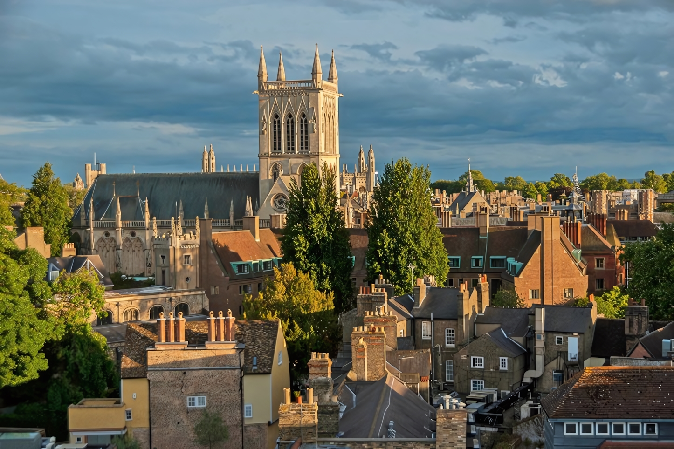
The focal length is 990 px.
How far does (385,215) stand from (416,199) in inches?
110

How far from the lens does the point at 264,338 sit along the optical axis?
4316 centimetres

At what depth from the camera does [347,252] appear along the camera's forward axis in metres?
74.8

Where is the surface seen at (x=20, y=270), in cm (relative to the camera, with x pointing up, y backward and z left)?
(-242, -5175, 1653)

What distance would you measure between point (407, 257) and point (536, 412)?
30.8m

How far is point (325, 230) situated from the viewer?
7456 cm

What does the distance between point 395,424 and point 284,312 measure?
23.0m

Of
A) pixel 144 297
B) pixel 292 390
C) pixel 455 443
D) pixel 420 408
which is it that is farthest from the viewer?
pixel 144 297

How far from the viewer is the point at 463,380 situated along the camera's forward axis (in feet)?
167

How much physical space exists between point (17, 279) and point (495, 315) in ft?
84.4

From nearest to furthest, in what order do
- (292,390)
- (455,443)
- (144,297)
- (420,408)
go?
(455,443) < (420,408) < (292,390) < (144,297)

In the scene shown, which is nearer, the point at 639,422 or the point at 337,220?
the point at 639,422

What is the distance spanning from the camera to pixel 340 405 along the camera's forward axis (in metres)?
36.7

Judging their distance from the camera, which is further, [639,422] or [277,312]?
[277,312]

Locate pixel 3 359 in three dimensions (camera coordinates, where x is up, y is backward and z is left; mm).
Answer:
(-6688, -48906, 16472)

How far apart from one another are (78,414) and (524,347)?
23051 millimetres

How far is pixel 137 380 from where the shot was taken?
40.5m

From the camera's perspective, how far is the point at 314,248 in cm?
7431

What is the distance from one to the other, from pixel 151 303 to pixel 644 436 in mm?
45869

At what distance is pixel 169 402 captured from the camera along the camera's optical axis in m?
40.3

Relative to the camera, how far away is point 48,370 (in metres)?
52.4

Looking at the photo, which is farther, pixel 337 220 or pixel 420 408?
pixel 337 220

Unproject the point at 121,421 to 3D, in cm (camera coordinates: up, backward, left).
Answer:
(-808, -4053, 881)
